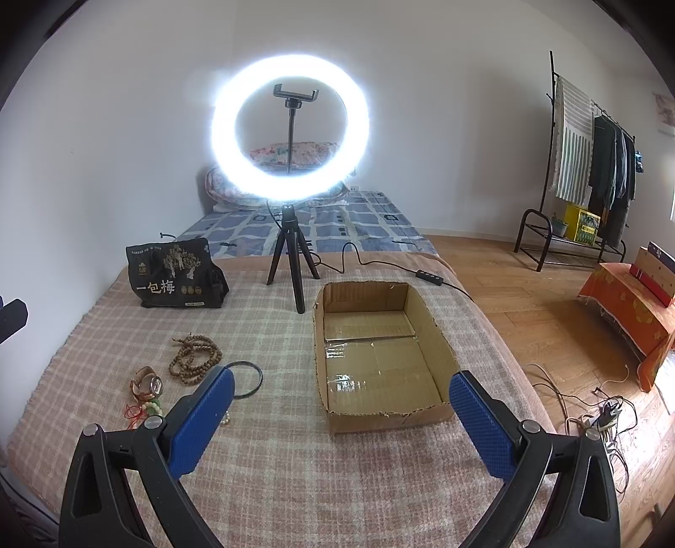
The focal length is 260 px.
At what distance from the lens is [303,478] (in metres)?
0.233

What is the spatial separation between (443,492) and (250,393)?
0.282 meters

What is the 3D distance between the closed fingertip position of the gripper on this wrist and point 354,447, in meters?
0.203

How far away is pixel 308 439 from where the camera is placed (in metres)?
0.277

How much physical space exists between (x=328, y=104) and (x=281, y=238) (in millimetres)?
1341

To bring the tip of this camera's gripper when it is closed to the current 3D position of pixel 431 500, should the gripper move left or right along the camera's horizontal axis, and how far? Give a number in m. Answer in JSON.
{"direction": "right", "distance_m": 0.099}

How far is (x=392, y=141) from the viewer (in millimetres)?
1485

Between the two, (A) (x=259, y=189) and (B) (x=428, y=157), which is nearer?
(A) (x=259, y=189)

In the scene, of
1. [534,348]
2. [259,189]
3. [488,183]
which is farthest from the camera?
[488,183]

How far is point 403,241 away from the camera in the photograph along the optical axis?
859 mm

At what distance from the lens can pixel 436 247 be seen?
1.641 metres

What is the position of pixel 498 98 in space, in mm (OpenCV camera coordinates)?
(1170, -1434, 1231)

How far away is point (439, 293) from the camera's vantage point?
0.553 meters

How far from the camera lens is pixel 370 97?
1.319 metres

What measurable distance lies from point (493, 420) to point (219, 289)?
0.530m

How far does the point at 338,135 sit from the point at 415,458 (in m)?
1.678

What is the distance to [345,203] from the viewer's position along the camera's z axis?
4.238 feet

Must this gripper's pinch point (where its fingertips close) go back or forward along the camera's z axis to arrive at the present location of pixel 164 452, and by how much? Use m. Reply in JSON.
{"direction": "back", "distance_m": 0.076}

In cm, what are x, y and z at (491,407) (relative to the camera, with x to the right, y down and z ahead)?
(5.3, 4.0, 7.3)

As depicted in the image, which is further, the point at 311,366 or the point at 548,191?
the point at 548,191

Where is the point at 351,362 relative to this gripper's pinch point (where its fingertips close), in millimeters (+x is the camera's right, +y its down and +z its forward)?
(17, 68, 251)

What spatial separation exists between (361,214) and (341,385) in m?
0.945

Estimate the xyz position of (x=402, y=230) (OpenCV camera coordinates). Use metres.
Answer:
(0.244, -0.242, 0.968)

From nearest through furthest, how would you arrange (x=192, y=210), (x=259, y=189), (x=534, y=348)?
(x=259, y=189) → (x=534, y=348) → (x=192, y=210)

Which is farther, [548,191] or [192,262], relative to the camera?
[548,191]

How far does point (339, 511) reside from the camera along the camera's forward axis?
0.656ft

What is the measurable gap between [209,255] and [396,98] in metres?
1.606
